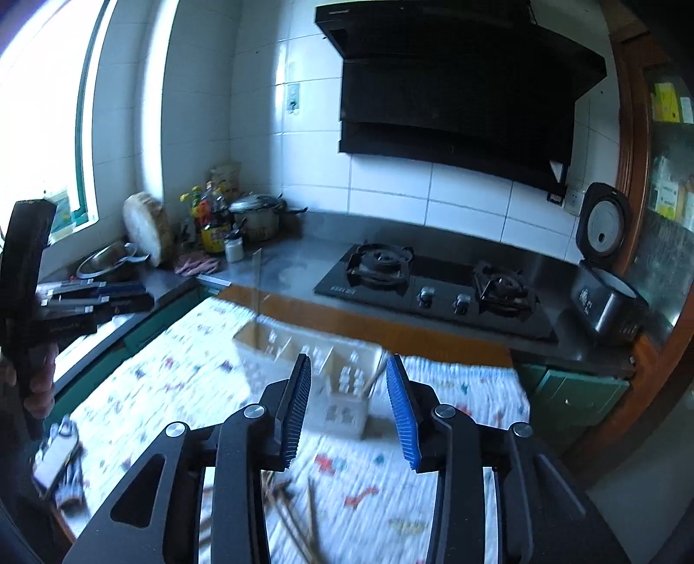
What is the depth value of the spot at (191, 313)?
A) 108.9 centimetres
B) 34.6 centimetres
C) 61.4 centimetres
C) 61.4 centimetres
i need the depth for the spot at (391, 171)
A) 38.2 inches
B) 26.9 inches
A) 38.2 inches
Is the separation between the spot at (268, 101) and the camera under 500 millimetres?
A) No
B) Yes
A) No
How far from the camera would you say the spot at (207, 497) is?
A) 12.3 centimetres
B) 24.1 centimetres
B) 24.1 centimetres
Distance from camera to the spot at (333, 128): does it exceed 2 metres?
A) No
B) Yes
A) No
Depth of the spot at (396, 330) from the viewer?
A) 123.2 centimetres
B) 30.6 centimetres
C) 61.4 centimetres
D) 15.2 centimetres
C) 61.4 centimetres
